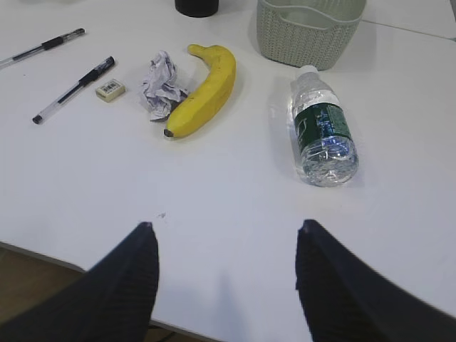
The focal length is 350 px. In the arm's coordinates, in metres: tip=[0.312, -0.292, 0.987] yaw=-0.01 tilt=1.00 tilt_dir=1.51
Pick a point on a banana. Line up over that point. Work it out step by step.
Banana: at (203, 88)
Spot straight below the gripper: (201, 325)
Gap right in the image ≈ -0.006 m
Gap up in the image ≈ 0.272 m
Image right, in the arm's axes = (cos(yaw), sin(yaw)) = (cos(-0.01), sin(-0.01)) = (1.000, -0.010)
Image up, in the arm's axes = (-sin(yaw), cos(yaw)) = (0.010, 1.000)
Move = gap right * image right + gap up * image up = -0.006 * (1.000, -0.010) + 0.272 * (0.010, 1.000) = (-0.003, 0.272) m
Target = tip + move = (0.312, -0.292) + (-0.003, 0.272) = (0.309, -0.020) m
Length of the move = sqrt((-0.003)^2 + 0.272^2) = 0.272 m
Lined up before the move (within 0.02 m)? 0.272 >= 0.02, so no
